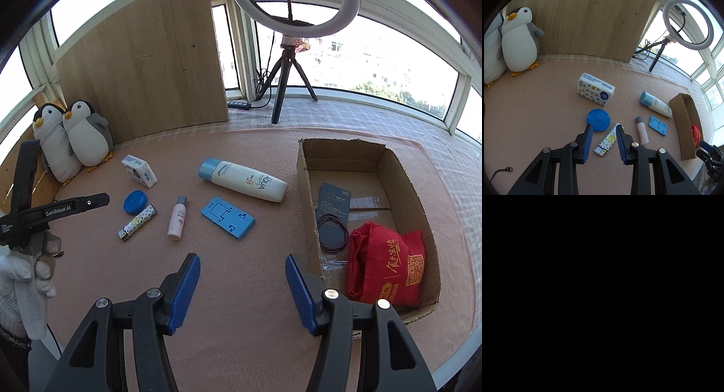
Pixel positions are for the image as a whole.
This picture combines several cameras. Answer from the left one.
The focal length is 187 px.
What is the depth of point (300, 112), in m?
0.411
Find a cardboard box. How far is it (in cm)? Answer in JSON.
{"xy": [307, 193], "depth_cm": 20.8}
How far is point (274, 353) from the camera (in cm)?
16.3
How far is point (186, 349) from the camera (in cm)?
17.4
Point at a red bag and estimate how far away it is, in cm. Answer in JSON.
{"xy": [388, 266], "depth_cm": 14.8}
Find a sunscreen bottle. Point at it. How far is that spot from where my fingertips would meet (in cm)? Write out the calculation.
Where the fingertips would meet: at (243, 260), depth: about 12.9 cm
Sunscreen bottle: at (243, 179), depth: about 27.1 cm
Ahead = object depth - fingertip depth = 27.1 - 12.9 = 14.2 cm
Right of the fingertips: about 0.1 cm
Down from the fingertips: about -8.1 cm
Total distance = sqrt(ahead^2 + right^2 + down^2) = sqrt(14.2^2 + 0.1^2 + (-8.1)^2) = 16.3 cm
